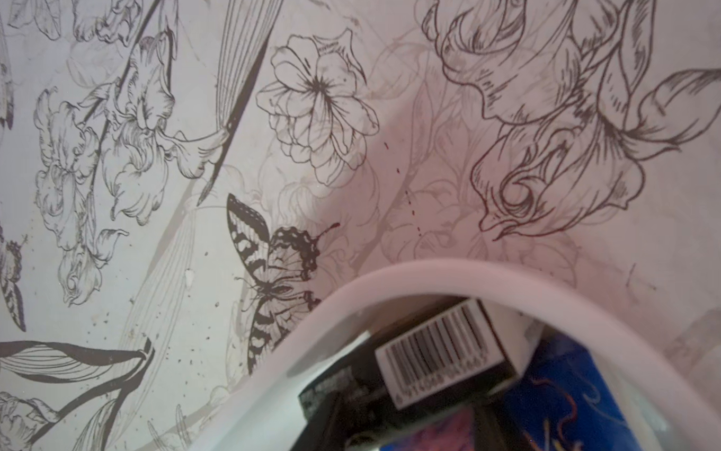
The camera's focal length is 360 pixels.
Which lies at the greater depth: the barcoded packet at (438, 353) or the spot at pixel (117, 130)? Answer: the spot at pixel (117, 130)
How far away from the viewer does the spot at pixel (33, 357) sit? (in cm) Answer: roughly 30.0 centimeters
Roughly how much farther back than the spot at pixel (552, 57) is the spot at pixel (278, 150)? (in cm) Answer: roughly 6.1 centimeters
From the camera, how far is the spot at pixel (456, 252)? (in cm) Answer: roughly 13.0 centimeters
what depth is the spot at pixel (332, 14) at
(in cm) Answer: roughly 14.8 centimeters
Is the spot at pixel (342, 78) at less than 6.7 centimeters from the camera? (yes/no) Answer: no
